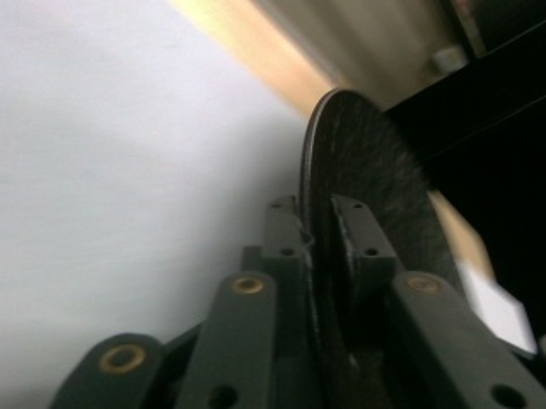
Depth-wise, the spot at pixel (490, 34) exceeds the spot at pixel (311, 302) by 111.8 cm.
Depth-wise, the plate seen at (372, 171) exceeds the spot at pixel (171, 38) by 7.0 cm.
Depth-wise, the spot at pixel (437, 55) exceeds the spot at pixel (128, 113) by 137.9 cm.
Relative to the camera, the spot at pixel (164, 86) sits at a depth of 11.7 cm.
The spot at pixel (77, 150) appears at a camera distance of 8.8 cm.
